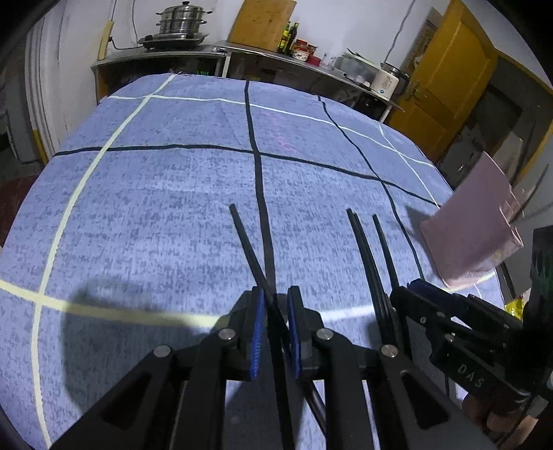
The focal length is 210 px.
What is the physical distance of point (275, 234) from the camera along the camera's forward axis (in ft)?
0.51

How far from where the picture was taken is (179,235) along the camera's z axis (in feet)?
0.43

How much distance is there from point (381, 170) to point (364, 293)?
210mm

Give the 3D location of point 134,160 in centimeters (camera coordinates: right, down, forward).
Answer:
(-12.6, -7.0, 15.4)

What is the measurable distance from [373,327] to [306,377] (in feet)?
0.32

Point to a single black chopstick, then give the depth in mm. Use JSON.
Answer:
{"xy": [246, 247], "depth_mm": 142}

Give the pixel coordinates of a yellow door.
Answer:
(449, 80)

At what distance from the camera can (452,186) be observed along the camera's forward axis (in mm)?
2671

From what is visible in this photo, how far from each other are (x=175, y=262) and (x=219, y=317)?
4.3cm

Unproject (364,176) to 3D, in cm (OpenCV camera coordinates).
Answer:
(11.4, -7.7, 24.2)

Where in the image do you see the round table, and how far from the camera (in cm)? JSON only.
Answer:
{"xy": [155, 193], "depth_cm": 14.2}

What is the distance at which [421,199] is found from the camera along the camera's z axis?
11.02 inches

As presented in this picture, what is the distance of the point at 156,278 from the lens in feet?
0.36

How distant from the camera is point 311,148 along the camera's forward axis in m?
0.24

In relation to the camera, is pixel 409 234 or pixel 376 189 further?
pixel 376 189

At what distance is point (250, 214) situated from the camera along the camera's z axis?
0.16 meters

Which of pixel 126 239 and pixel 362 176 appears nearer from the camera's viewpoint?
pixel 126 239

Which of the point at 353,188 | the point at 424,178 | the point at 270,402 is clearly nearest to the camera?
the point at 270,402

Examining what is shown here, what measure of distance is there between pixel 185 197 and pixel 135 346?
0.11m

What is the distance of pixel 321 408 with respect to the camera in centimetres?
9.2
